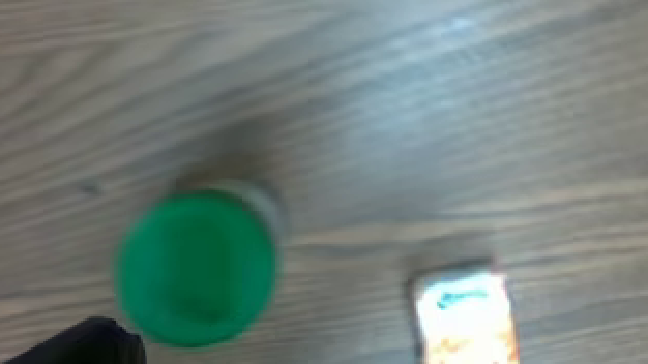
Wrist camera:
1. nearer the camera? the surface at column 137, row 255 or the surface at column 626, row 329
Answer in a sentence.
The surface at column 137, row 255 is in front.
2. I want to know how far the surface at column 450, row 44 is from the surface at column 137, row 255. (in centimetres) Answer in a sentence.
It comes to 19.5 centimeters.
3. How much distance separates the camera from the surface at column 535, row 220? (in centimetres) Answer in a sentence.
It's about 37.8 centimeters away.
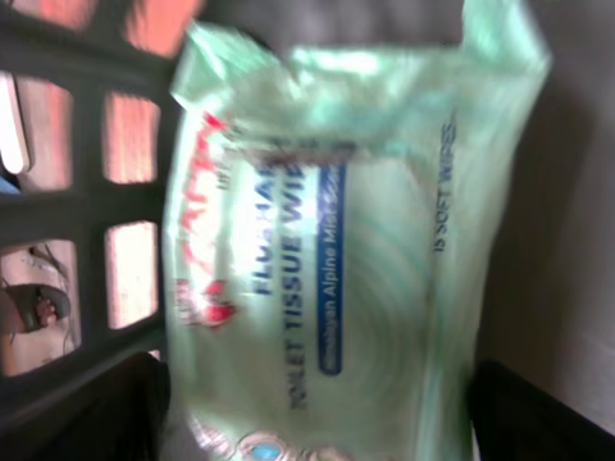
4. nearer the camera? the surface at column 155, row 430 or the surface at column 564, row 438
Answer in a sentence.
The surface at column 564, row 438 is in front.
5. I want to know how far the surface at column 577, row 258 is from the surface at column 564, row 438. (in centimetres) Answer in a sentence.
It comes to 4.2 centimeters.
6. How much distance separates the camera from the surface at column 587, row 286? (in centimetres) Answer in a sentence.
It's about 9.0 centimeters away.
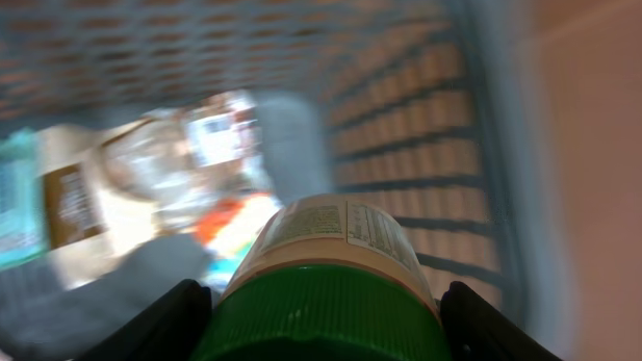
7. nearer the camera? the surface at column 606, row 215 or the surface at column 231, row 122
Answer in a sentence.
The surface at column 231, row 122 is in front.
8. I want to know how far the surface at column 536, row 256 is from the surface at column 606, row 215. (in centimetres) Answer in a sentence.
It comes to 42.1 centimeters.
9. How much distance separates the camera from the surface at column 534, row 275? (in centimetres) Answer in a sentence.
It's about 21.0 centimeters away.
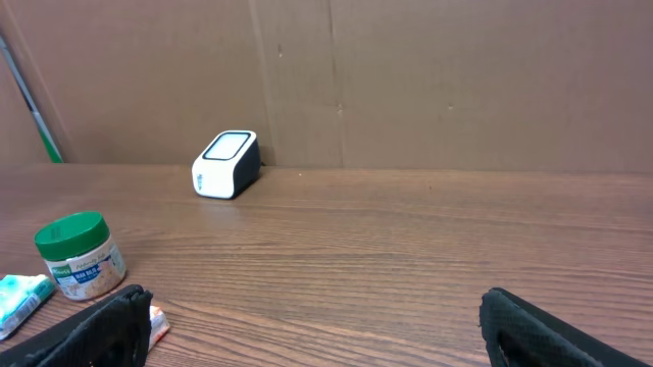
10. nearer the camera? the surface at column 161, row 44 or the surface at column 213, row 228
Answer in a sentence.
The surface at column 213, row 228 is in front.
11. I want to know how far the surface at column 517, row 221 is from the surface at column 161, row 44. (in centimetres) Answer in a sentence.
It comes to 71.2 centimeters.
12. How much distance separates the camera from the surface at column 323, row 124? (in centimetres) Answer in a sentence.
It's about 63.1 centimeters away.
